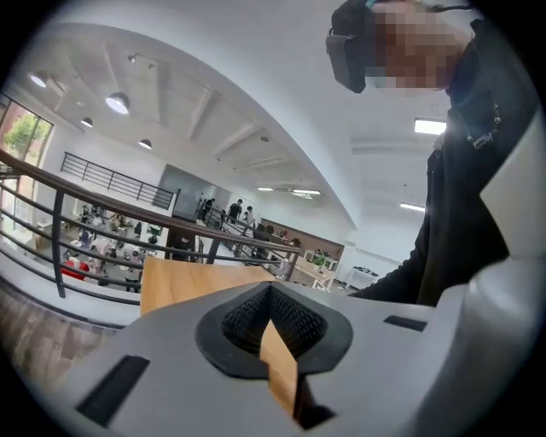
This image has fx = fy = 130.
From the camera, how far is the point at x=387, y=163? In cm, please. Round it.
211 cm
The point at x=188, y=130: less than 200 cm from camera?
nope
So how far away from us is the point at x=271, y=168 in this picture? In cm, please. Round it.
454 cm
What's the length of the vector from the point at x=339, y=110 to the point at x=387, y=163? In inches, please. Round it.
63 in
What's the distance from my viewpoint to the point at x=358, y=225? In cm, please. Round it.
384 cm
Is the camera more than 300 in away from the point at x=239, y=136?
nope
